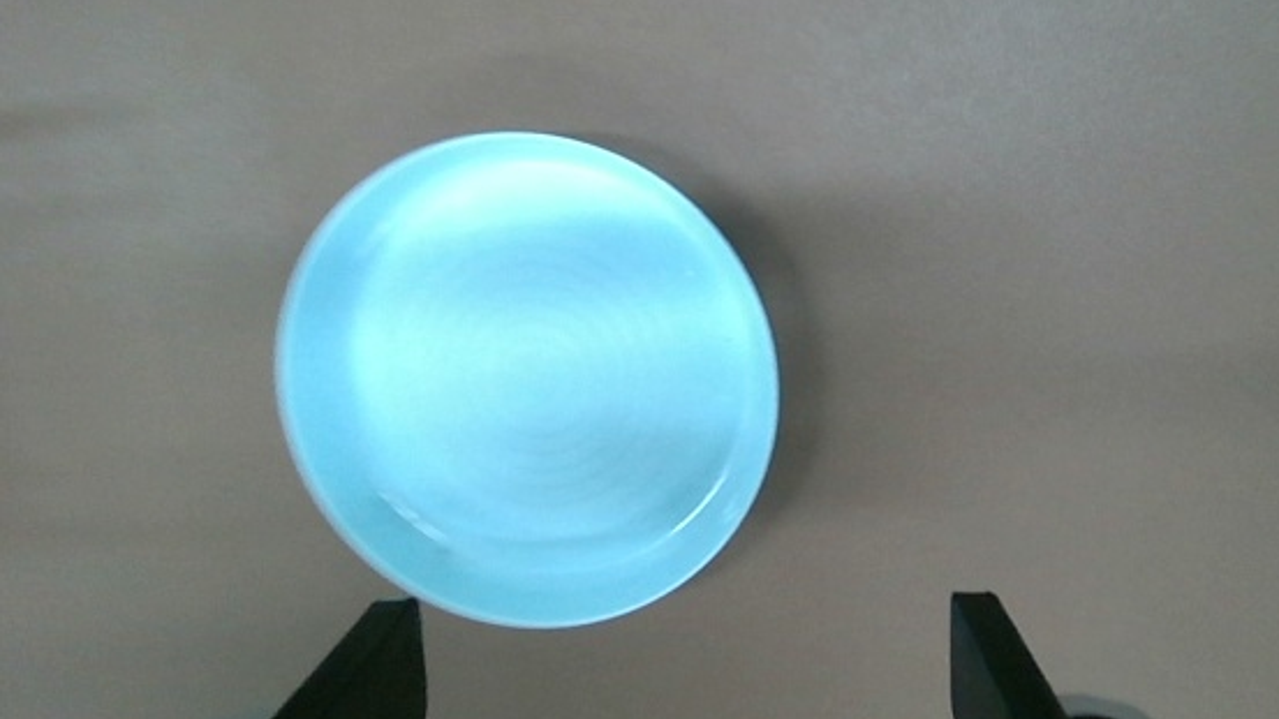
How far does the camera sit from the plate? Around 35.1 centimeters
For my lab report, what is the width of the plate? Around 19.1 centimeters
